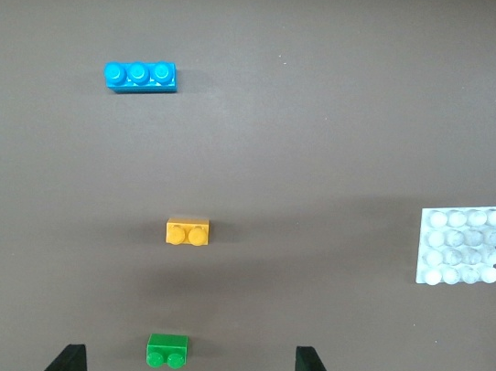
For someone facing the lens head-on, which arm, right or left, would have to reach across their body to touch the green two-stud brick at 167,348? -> left
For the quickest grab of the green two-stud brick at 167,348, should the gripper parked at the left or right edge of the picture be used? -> left
